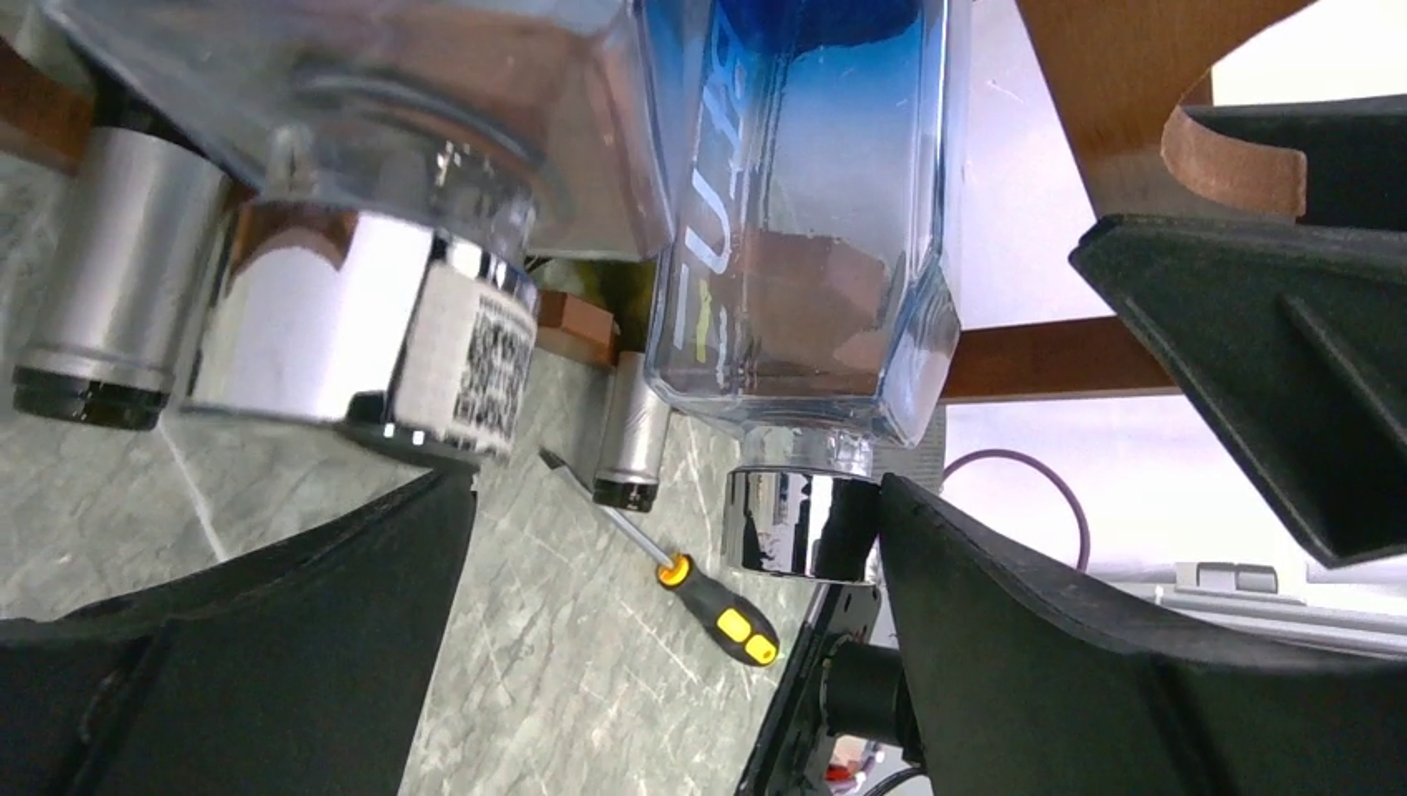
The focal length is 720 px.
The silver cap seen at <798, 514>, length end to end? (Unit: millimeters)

30

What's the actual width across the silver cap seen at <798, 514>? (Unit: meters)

0.019

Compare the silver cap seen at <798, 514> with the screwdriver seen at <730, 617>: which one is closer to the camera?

silver cap

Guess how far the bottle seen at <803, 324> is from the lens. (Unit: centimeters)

13.8

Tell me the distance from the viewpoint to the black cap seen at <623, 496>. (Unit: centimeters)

30.8

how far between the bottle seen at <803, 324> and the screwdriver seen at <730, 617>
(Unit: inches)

11.2

